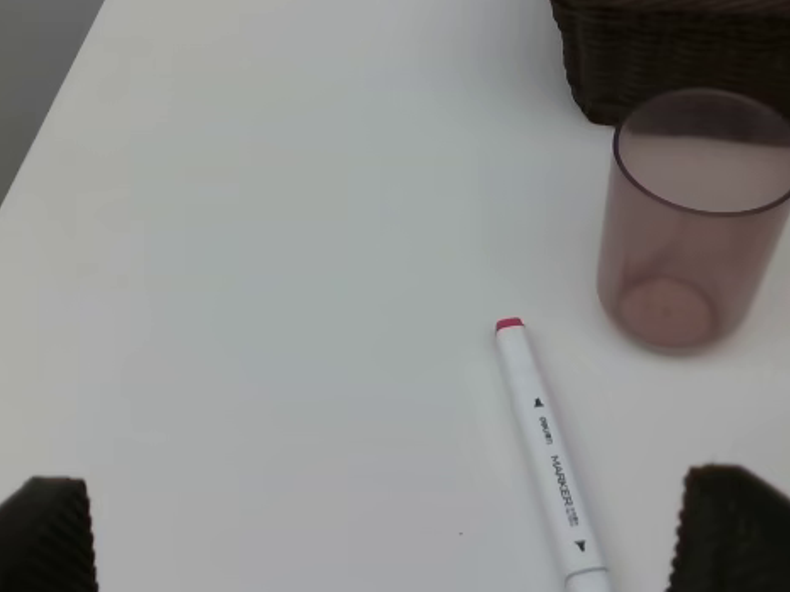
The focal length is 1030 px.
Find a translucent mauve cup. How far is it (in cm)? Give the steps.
Pixel: (711, 167)
Edge pixels: (632, 337), (735, 95)
Size in the image = sqrt((735 - 632)^2 + (337 - 95)^2) = 263 px
Actual size ≈ 10.9 cm
Depth = focal length * actual size / size in the image = 1030 * 10.9 / 263 = 42.7 cm
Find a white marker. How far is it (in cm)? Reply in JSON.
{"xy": [563, 506], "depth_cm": 39.5}
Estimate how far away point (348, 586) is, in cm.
39.0
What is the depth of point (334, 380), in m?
0.450
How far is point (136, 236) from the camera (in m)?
0.517
